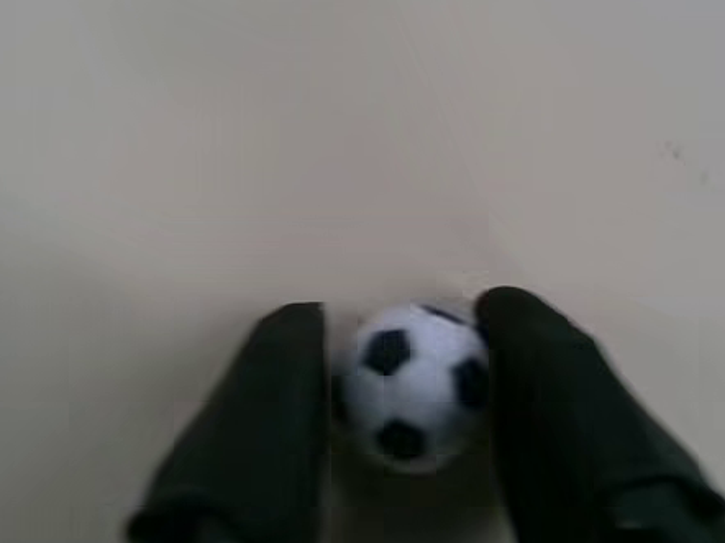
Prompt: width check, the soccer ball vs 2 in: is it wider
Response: no

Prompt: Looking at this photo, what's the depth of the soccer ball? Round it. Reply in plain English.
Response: The z-distance from the camera to the soccer ball is 3 in.

